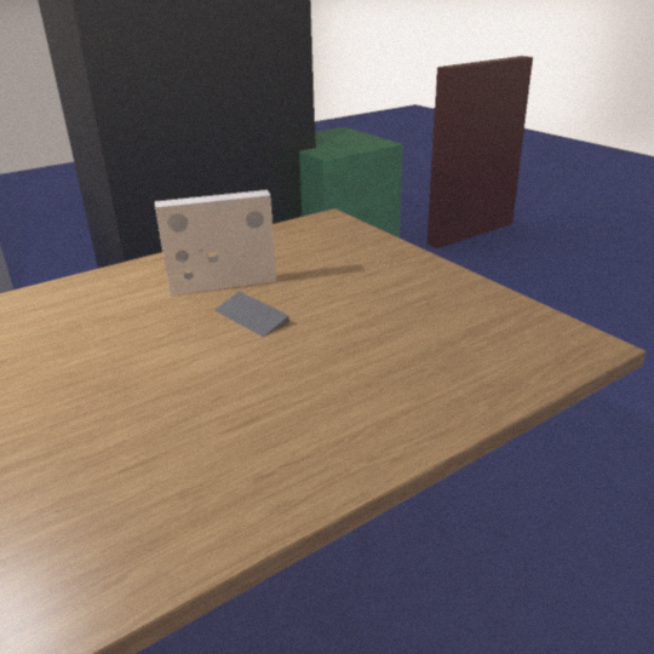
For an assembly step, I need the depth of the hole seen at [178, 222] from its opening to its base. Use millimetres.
17
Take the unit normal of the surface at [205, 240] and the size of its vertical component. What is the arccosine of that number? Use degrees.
90
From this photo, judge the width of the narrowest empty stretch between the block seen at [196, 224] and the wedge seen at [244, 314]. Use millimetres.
52
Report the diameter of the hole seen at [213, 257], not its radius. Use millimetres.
20
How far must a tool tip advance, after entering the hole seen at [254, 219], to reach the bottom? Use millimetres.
19
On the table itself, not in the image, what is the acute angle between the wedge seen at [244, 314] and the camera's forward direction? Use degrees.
44
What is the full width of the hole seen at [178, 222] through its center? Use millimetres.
35
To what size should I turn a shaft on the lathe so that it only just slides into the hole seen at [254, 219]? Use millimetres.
33
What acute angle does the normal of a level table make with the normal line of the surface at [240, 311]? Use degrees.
16
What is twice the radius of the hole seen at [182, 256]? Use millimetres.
24
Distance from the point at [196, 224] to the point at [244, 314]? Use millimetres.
184
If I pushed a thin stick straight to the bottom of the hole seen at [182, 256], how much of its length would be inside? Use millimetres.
15
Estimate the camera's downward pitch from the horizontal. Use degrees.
30
